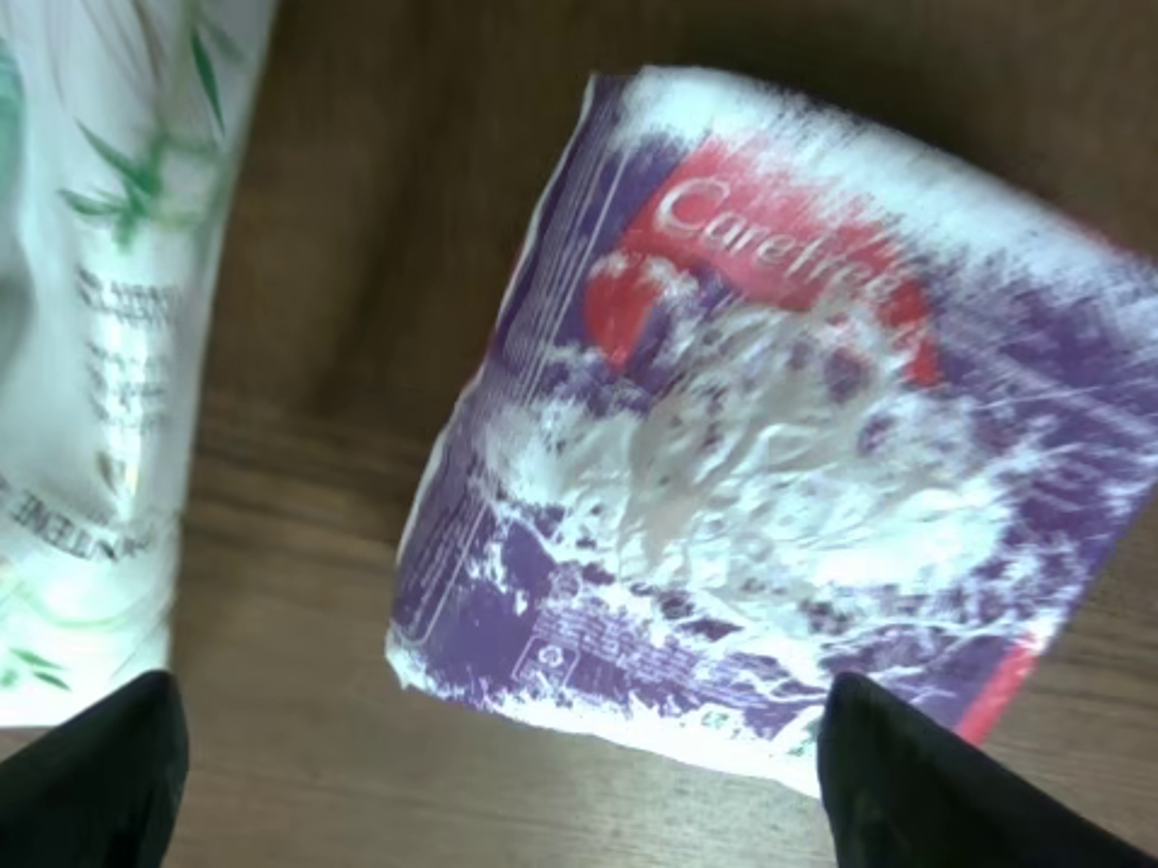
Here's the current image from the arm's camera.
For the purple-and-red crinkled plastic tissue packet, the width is 4.7 inches.
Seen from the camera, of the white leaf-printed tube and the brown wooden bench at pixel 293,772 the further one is the brown wooden bench.
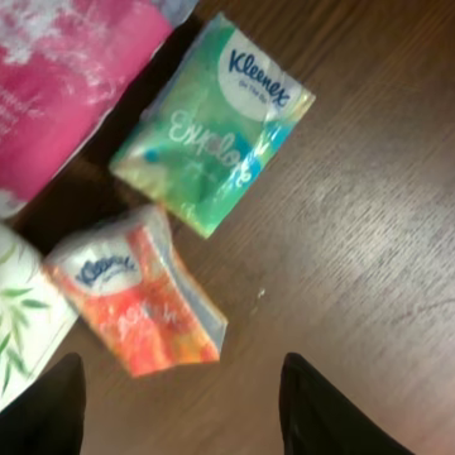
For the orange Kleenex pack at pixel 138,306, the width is 2.0 inches.
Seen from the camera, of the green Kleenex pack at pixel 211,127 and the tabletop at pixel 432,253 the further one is the tabletop.
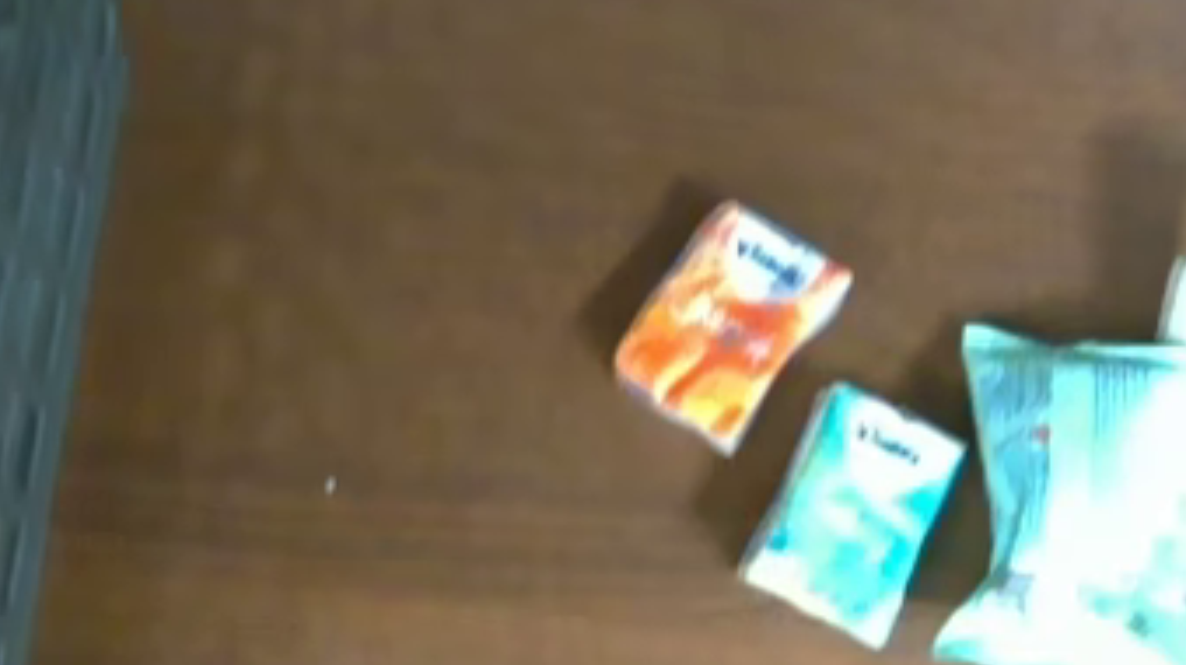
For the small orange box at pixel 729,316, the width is 2.1 inches.
